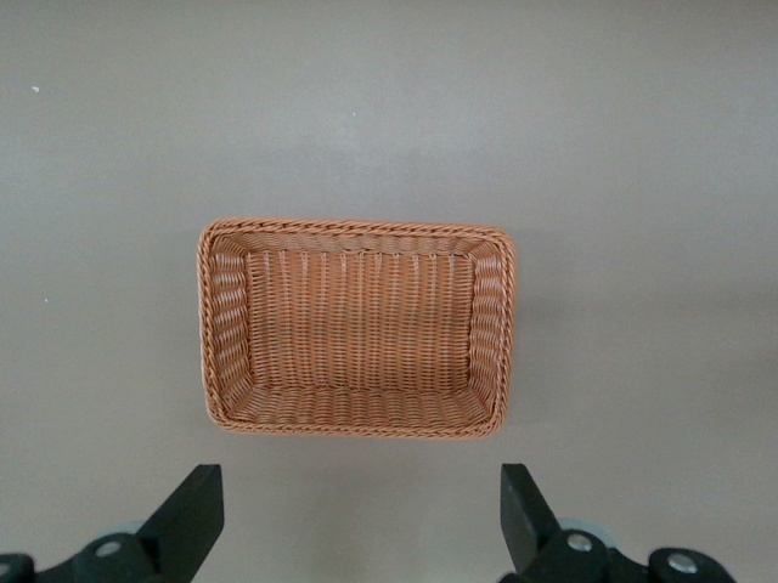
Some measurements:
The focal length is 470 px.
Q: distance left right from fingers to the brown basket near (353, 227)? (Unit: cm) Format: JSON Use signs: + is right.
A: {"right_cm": -3.3}
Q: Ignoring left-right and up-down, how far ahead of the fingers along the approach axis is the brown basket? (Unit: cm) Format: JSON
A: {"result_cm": 34.8}
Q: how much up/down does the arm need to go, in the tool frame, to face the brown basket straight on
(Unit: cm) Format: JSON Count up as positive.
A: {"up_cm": 10.6}
